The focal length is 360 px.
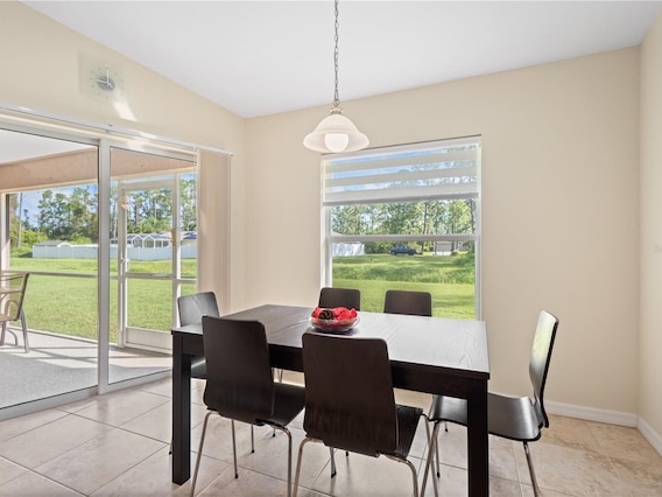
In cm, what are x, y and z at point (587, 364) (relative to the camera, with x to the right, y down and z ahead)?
(196, 89, 284)

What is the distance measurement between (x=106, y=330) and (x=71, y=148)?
61.6 inches

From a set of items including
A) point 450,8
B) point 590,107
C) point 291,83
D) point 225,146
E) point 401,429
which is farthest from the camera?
point 225,146

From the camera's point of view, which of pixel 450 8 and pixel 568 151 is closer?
pixel 450 8

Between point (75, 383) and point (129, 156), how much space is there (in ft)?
6.67

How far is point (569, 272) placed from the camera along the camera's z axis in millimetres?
2876

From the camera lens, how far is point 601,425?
273cm

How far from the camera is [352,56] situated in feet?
9.50

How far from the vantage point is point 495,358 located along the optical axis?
310cm

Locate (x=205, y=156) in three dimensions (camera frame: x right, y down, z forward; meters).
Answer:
(-1.31, -0.95, 3.76)

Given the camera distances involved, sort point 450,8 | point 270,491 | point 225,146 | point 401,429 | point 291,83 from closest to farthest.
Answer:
point 401,429
point 270,491
point 450,8
point 291,83
point 225,146

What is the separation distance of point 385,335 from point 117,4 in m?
2.74

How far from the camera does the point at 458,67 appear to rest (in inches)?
119

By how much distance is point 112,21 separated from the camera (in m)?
2.58

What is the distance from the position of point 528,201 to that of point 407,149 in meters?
1.13

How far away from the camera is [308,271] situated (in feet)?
12.6

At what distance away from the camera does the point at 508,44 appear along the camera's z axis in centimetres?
270

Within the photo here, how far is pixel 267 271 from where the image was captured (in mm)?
4051

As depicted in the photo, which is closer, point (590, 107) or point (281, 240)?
point (590, 107)

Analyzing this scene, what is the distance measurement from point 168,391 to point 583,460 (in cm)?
314

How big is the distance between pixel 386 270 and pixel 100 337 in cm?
265

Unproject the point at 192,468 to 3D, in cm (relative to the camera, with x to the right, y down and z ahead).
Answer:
(-81, 129, 212)

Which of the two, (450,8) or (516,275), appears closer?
(450,8)
